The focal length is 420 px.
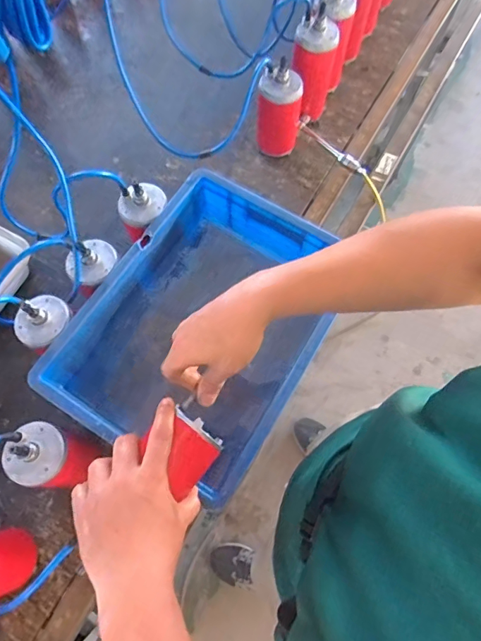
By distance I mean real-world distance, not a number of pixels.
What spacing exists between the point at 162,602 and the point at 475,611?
23.2 centimetres

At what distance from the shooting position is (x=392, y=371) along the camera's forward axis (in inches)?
57.02

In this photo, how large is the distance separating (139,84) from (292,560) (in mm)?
896

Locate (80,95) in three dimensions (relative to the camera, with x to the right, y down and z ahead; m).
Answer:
(-0.335, -0.470, 0.887)

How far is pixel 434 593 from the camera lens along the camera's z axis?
0.244 meters

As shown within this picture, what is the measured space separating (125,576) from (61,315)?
0.351 metres

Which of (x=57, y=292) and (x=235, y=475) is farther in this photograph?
(x=57, y=292)

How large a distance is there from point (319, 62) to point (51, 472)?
2.794 feet

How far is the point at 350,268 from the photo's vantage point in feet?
1.297

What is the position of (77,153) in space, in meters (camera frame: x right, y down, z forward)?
(-0.324, -0.333, 0.846)

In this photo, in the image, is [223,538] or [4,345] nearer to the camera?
[4,345]

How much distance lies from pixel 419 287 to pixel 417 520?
8.28 inches

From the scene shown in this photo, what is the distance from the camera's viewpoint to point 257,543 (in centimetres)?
128.5

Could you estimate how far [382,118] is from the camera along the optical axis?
86.6cm

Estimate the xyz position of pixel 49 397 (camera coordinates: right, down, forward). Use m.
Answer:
(-0.243, 0.097, 0.539)

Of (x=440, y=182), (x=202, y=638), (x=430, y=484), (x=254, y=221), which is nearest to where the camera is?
(x=430, y=484)

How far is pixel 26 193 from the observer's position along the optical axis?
2.617 ft

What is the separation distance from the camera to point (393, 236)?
1.252 ft

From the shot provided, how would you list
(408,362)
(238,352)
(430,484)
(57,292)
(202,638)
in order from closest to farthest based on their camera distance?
(430,484) < (238,352) < (57,292) < (202,638) < (408,362)

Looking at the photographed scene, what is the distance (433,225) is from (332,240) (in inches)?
9.53

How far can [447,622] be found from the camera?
0.228m

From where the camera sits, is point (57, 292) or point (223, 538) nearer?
point (57, 292)

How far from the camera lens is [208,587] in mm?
1243
